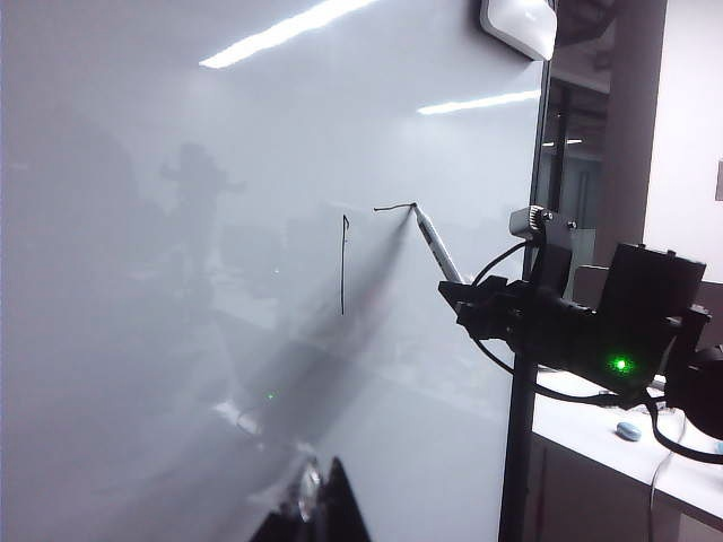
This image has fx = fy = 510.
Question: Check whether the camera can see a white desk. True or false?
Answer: true

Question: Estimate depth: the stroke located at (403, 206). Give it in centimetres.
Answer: approx. 56.8 cm

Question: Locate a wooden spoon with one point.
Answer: The camera can't see the wooden spoon from here.

